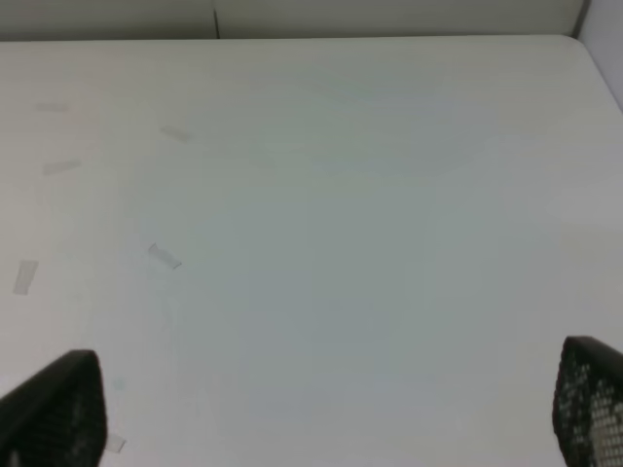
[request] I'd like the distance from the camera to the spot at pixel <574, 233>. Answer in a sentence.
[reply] Its depth is about 48.9 centimeters.
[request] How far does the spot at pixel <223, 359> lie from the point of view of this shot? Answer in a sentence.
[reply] The spot at pixel <223, 359> sits about 41.2 centimeters away.
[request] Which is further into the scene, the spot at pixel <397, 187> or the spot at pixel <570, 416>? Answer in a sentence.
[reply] My answer is the spot at pixel <397, 187>.
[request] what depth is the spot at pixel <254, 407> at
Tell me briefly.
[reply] Close to 39.0 centimeters.
